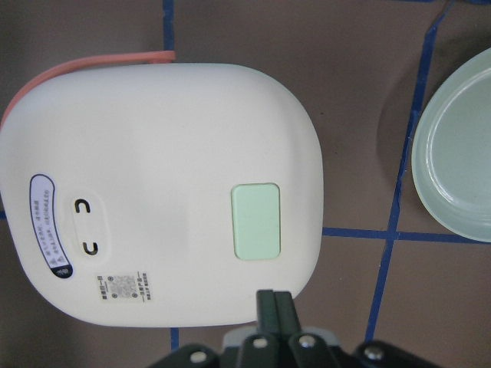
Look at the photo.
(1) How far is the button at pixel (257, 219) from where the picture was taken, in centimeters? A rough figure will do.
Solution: 19 centimeters
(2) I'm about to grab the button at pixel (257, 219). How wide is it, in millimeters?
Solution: 26 millimeters
